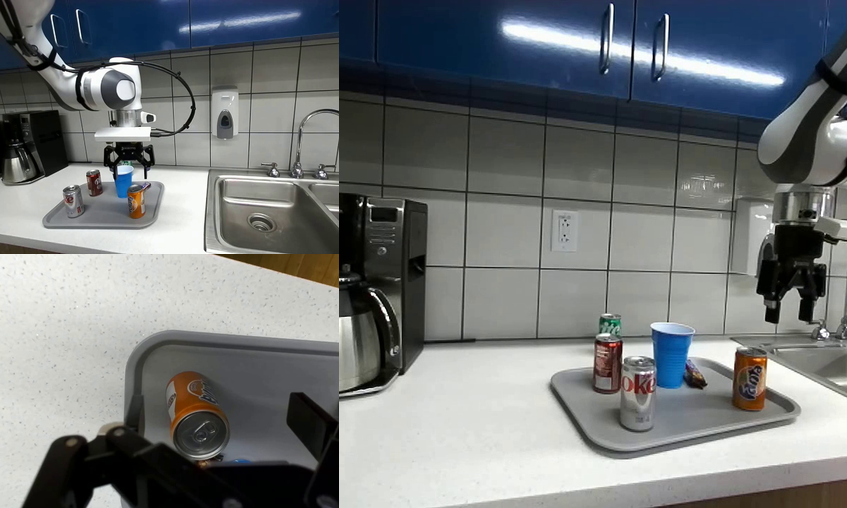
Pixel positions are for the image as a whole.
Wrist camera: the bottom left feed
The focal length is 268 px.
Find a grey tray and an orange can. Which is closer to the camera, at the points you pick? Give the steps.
Grey tray: pixel (259, 369), depth: about 34.3 cm
Orange can: pixel (195, 406), depth: about 24.5 cm
Compare the depths: 24.5 < 34.3
Closer: orange can
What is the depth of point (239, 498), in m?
0.070
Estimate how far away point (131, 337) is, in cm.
32.2
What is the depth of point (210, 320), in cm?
32.1
